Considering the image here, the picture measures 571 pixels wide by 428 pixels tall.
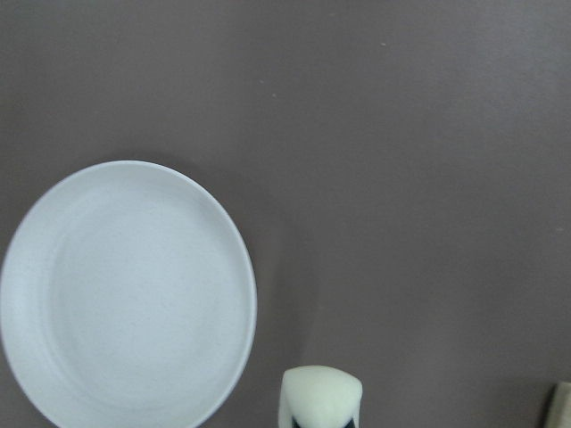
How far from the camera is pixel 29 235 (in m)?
0.32

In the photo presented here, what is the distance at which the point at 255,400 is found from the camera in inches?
11.61

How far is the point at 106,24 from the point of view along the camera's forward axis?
347 mm

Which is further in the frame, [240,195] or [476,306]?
[240,195]

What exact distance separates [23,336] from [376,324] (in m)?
0.27

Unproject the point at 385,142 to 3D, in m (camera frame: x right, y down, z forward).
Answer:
(0.071, -0.051, 0.296)

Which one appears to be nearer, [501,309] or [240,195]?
[501,309]

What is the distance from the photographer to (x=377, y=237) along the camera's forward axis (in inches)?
11.44

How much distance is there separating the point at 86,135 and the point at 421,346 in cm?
30.5

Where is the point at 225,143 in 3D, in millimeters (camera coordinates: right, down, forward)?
(-47, -54, 317)

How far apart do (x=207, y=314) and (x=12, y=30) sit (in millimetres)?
306

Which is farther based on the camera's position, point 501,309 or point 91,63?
point 91,63

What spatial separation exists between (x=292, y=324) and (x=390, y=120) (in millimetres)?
162

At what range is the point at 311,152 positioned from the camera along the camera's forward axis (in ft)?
1.00

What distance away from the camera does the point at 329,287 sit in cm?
29.3

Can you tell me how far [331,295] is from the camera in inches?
11.51

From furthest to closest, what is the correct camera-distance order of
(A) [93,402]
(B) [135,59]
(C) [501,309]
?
(B) [135,59] → (A) [93,402] → (C) [501,309]

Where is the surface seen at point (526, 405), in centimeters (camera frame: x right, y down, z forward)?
(15.4, 12.3, 26.3)

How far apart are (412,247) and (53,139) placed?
30.1 cm

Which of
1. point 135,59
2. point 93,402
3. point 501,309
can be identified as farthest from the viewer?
point 135,59

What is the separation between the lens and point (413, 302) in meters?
0.28

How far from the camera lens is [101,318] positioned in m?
0.32

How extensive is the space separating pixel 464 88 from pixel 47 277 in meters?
0.34
